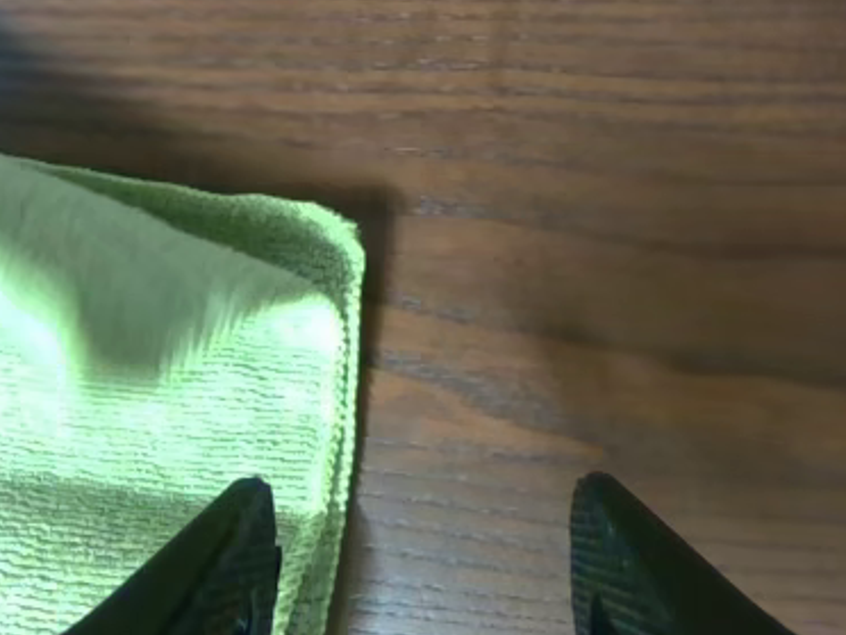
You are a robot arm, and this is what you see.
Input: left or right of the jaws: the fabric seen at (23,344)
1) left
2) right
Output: 1
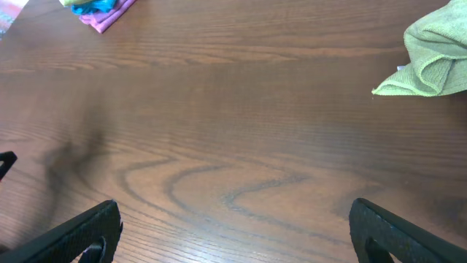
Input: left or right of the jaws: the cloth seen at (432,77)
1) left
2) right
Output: 2
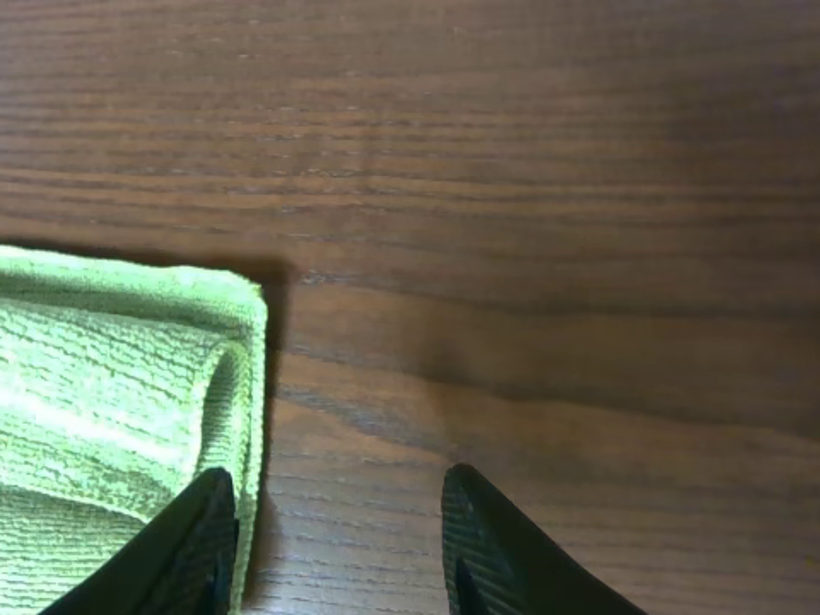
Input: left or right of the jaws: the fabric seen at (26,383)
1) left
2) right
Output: 1
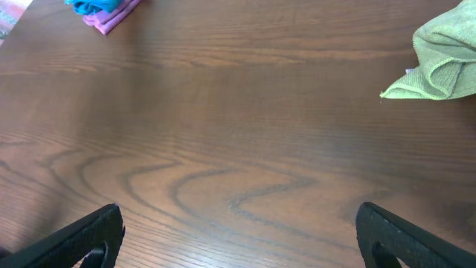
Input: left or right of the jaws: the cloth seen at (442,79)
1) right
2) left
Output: 1
